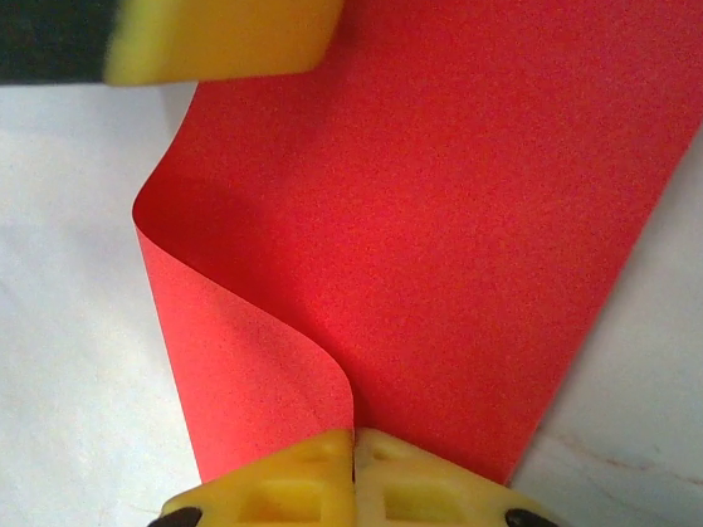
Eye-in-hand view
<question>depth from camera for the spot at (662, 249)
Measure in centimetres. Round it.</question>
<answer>6 cm, roughly.</answer>
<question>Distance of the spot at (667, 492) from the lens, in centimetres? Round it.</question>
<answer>It's roughly 7 cm from the lens.</answer>
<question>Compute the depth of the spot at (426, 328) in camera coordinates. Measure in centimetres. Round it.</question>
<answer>Roughly 8 cm from the viewpoint.</answer>
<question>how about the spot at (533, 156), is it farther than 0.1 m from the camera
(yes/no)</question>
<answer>no</answer>
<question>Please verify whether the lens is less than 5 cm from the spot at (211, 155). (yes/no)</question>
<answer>no</answer>
